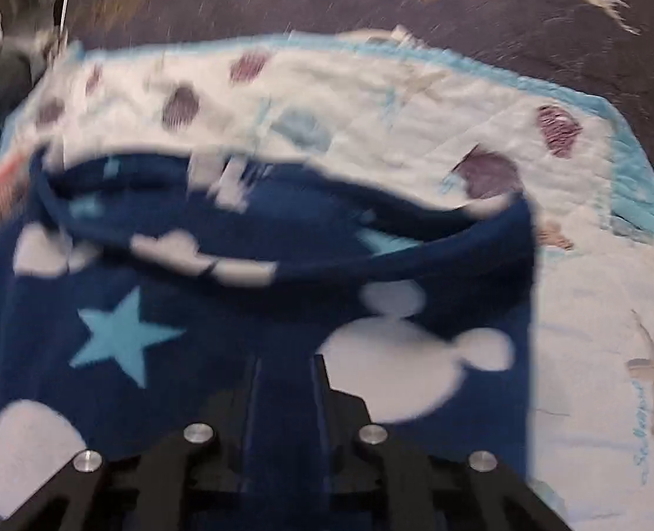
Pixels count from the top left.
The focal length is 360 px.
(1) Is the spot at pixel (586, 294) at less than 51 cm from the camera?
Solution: Yes
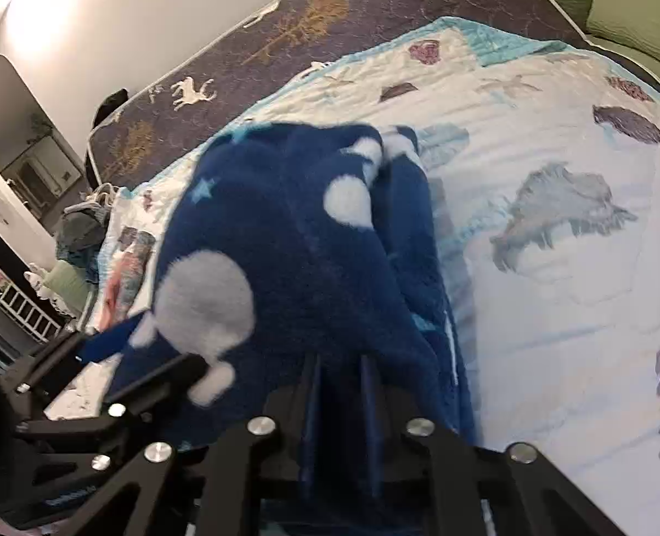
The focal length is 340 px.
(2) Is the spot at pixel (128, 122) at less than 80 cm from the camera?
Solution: No
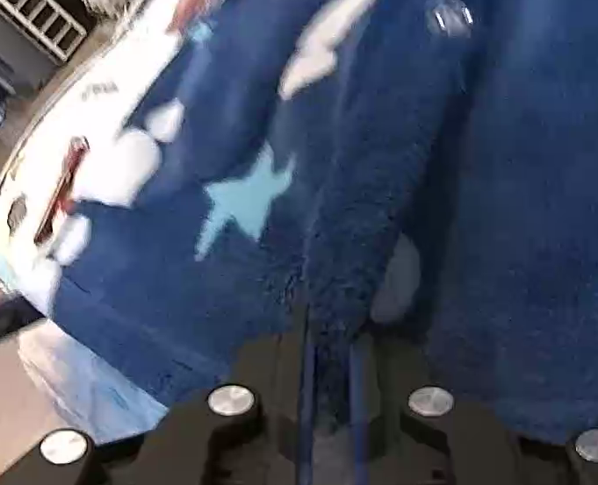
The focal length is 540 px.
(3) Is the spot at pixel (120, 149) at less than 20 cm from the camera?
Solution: No
